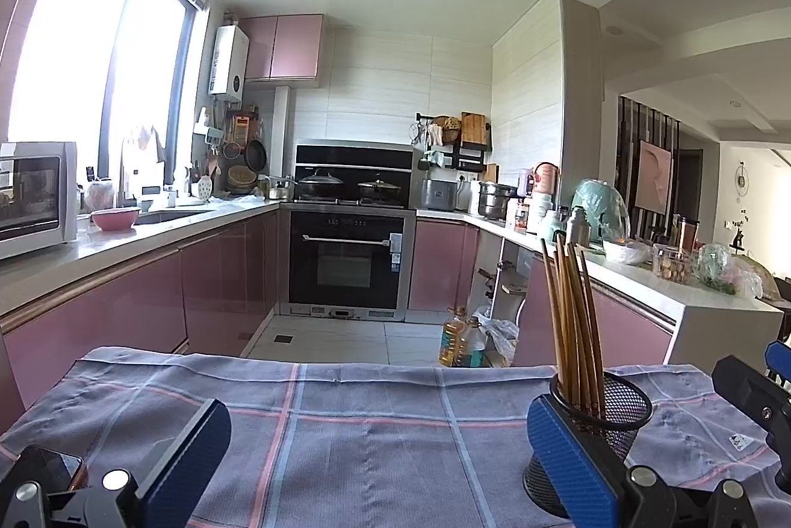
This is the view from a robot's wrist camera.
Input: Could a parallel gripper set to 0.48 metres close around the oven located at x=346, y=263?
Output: No
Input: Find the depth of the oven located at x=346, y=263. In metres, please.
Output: 2.50 metres
